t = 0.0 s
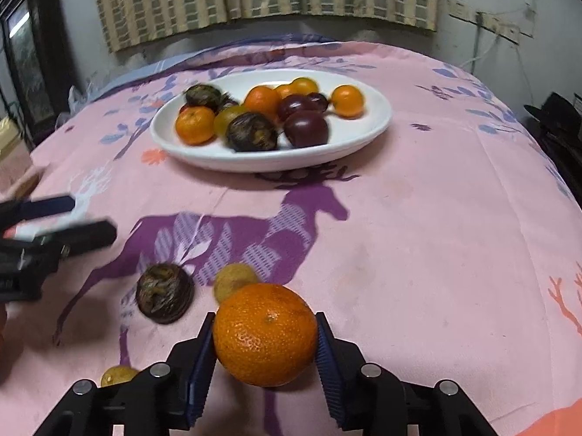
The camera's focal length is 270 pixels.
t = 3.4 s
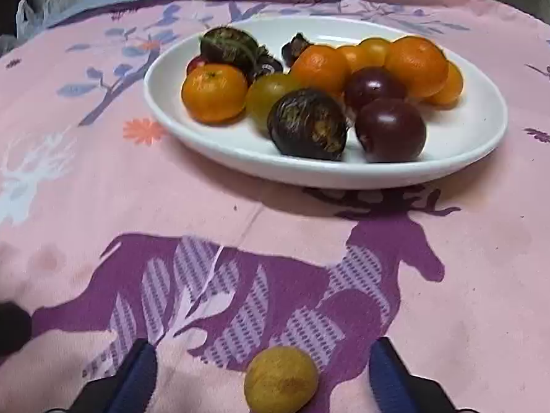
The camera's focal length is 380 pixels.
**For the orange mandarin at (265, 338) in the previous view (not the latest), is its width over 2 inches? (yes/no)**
No.

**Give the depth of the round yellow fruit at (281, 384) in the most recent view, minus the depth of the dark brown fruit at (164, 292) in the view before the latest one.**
-1.0 inches.

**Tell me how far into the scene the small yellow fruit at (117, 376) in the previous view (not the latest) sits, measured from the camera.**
4.1 inches.

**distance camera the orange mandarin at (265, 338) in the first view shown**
3.7 inches.

